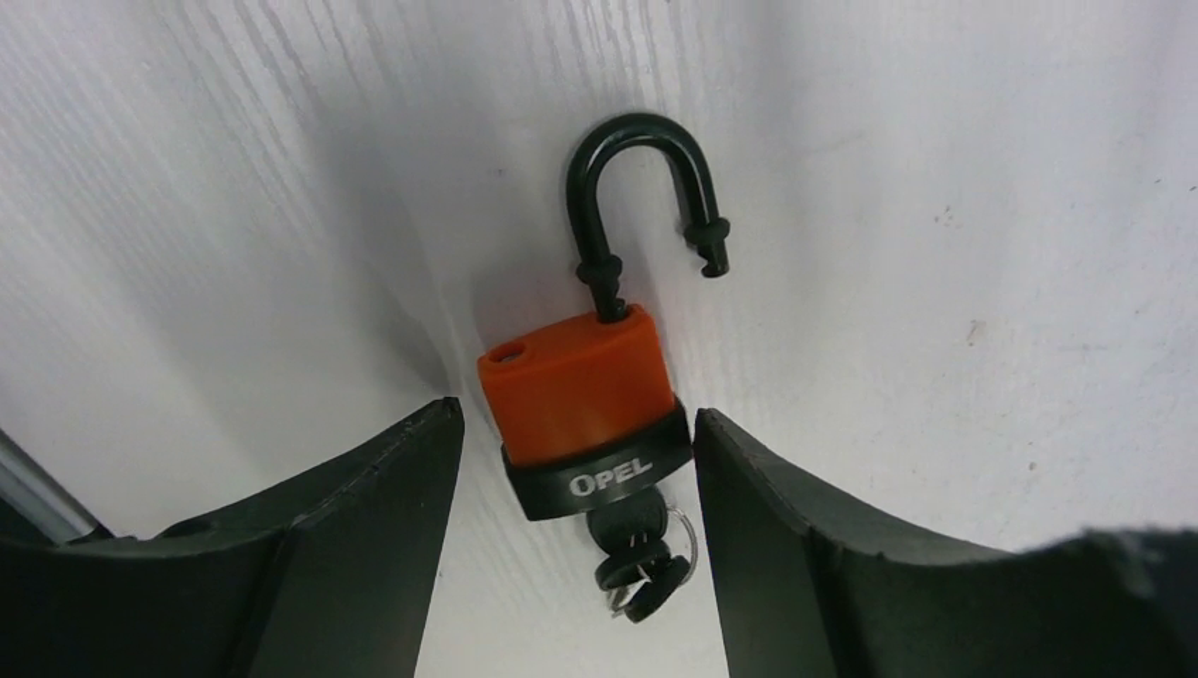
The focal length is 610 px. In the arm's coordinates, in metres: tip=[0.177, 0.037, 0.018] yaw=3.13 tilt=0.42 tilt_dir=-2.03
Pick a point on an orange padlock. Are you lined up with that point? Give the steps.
Orange padlock: at (588, 413)
Going straight down, the gripper lands at: (574, 416)
Gap right in the picture: about 0.002 m
Gap up in the picture: about 0.007 m
Picture right, in the arm's axes = (cos(yaw), sin(yaw)) = (cos(3.13), sin(3.13)) = (-1.000, 0.012)
Picture up, in the arm's axes = (-sin(yaw), cos(yaw)) = (-0.012, -1.000)
Move = gap right * picture right + gap up * picture up = 0.002 * (-1.000, 0.012) + 0.007 * (-0.012, -1.000) = (-0.002, -0.007) m
Goal = tip + move = (0.177, 0.037) + (-0.002, -0.007) = (0.175, 0.030) m
Distance to move = sqrt((-0.002)^2 + (-0.007)^2) = 0.007 m
Lined up (within 0.02 m)? 0.007 < 0.02, so yes
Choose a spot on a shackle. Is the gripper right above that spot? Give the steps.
Shackle: at (630, 130)
Going straight down, the gripper lands at: (574, 416)
Gap right in the picture: about 0.014 m
Gap up in the picture: about 0.065 m
Picture right, in the arm's axes = (cos(yaw), sin(yaw)) = (cos(3.13), sin(3.13)) = (-1.000, 0.012)
Picture up, in the arm's axes = (-sin(yaw), cos(yaw)) = (-0.012, -1.000)
Move = gap right * picture right + gap up * picture up = 0.014 * (-1.000, 0.012) + 0.065 * (-0.012, -1.000) = (-0.015, -0.065) m
Goal = tip + move = (0.177, 0.037) + (-0.015, -0.065) = (0.162, -0.028) m
Distance to move = sqrt((-0.015)^2 + (-0.065)^2) = 0.067 m
Lined up (within 0.02 m)? 0.067 >= 0.02, so no
